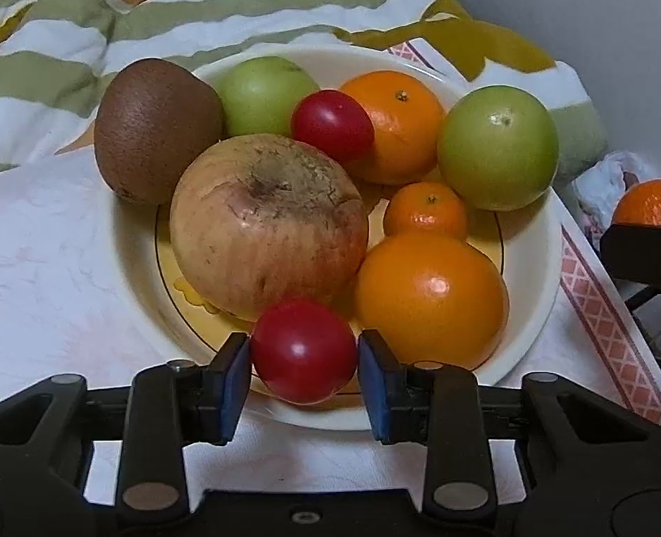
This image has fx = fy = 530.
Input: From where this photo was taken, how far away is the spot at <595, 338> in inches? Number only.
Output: 9.0
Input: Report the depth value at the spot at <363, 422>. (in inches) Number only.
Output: 6.7
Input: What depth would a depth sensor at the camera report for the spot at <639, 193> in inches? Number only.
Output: 6.3
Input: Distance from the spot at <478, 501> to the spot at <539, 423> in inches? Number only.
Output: 1.1
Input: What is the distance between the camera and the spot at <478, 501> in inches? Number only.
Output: 2.5
